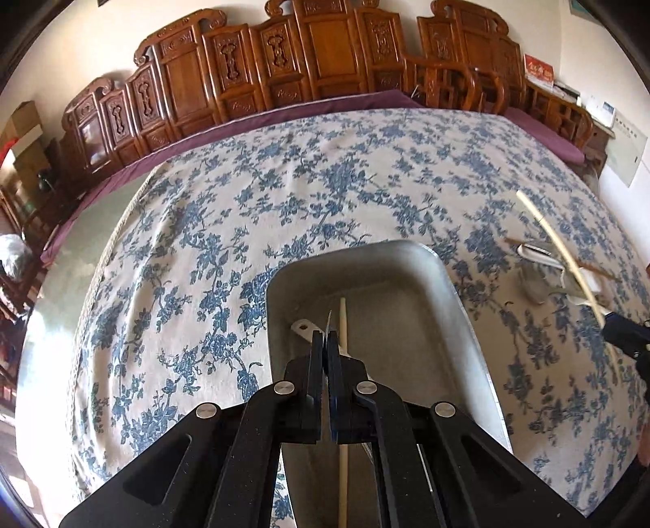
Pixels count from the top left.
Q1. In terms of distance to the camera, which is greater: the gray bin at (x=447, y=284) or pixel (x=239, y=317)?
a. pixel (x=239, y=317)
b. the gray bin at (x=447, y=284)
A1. a

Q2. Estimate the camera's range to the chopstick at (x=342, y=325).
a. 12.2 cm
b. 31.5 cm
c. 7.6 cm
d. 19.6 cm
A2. d

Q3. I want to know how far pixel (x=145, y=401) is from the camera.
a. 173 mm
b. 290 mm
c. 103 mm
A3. a

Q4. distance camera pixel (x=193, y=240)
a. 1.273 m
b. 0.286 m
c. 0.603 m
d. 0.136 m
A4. b

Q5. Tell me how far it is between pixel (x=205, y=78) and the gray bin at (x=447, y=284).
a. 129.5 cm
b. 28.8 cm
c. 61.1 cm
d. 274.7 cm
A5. a

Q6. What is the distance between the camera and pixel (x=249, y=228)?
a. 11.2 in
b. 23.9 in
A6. a

